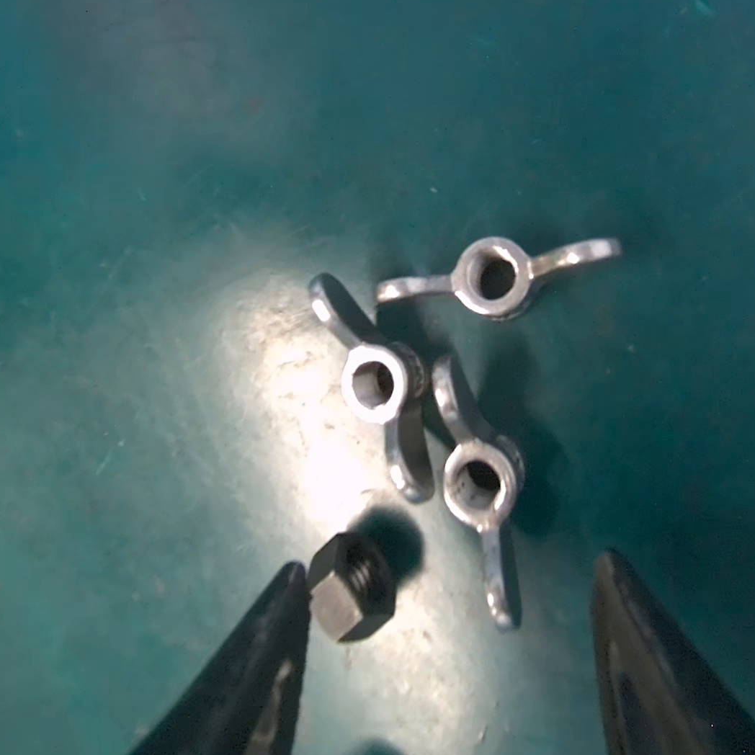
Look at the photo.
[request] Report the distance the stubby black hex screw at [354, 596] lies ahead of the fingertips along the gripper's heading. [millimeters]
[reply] 12 millimeters
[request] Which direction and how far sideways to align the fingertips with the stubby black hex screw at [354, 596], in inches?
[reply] Left by 0.7 inches
